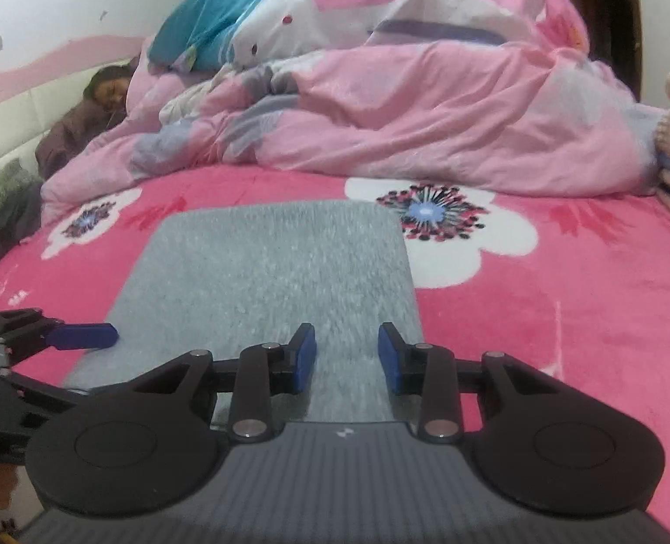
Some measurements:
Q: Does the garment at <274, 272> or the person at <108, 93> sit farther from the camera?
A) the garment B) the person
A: B
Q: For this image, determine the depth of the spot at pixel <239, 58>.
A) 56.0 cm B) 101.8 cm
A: A
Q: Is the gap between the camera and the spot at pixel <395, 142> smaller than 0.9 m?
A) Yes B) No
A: A
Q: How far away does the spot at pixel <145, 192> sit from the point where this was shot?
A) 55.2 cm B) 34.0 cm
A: A
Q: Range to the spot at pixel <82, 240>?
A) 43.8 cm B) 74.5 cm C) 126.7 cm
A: A
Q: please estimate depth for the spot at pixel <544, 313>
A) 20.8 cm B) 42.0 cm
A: A
